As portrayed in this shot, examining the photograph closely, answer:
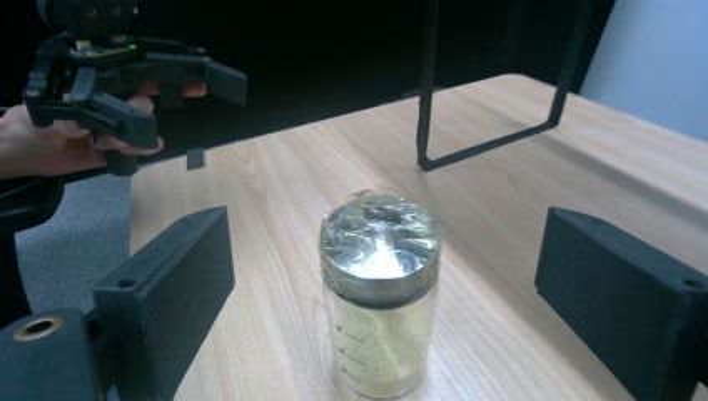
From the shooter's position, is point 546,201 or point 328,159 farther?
point 328,159

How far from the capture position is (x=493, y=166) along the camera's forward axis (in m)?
0.477

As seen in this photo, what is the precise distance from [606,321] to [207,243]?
0.088m

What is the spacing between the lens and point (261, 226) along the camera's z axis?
41.0cm

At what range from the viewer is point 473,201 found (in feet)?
1.375

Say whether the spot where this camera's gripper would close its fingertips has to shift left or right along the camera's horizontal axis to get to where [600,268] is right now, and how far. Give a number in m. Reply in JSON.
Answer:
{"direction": "right", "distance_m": 0.043}

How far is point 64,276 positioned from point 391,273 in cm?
144.1

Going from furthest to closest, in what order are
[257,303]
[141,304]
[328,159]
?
[328,159], [257,303], [141,304]

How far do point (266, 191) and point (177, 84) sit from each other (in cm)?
16.5

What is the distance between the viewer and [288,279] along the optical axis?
13.50 inches

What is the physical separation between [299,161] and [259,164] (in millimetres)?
58

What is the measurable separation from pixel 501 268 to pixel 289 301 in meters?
0.196

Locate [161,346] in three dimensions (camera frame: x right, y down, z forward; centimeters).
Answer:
(-3.6, 2.7, 6.7)

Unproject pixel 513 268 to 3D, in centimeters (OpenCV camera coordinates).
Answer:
(14.7, 6.2, 33.4)

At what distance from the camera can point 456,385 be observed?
9.95 inches

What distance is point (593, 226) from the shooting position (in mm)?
81

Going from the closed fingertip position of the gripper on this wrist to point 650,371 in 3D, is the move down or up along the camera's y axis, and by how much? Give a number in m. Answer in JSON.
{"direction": "down", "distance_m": 0.025}

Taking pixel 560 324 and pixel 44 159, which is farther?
pixel 44 159

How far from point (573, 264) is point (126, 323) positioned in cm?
9.3

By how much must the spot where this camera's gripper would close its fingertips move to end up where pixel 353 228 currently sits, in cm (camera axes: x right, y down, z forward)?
(-0.9, 0.9, 9.7)

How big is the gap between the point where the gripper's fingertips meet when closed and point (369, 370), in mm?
155

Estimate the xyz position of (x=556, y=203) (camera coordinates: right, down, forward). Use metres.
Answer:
(0.228, 0.003, 0.406)

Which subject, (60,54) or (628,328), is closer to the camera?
(628,328)

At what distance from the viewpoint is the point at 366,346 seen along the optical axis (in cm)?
21.5

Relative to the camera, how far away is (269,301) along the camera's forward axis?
324 mm

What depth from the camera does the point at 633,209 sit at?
1.267 feet

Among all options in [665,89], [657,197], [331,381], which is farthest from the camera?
[665,89]
